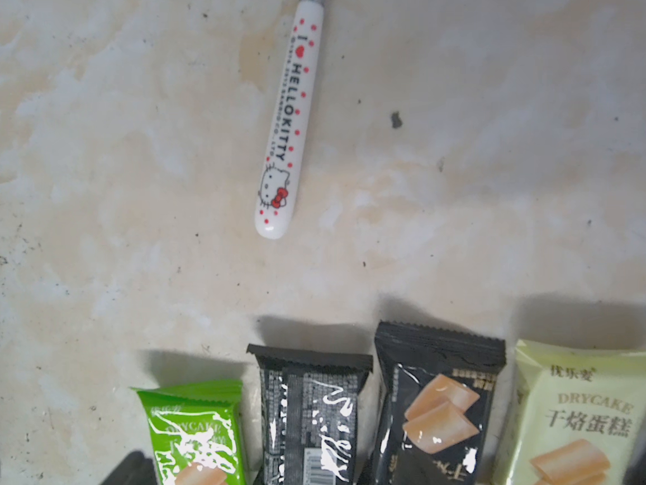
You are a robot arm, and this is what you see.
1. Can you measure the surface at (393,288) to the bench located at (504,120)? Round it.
~7 cm
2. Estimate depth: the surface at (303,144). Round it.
~15 cm
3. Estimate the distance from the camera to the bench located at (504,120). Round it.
~15 cm
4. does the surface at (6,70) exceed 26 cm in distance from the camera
no
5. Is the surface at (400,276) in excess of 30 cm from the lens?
no
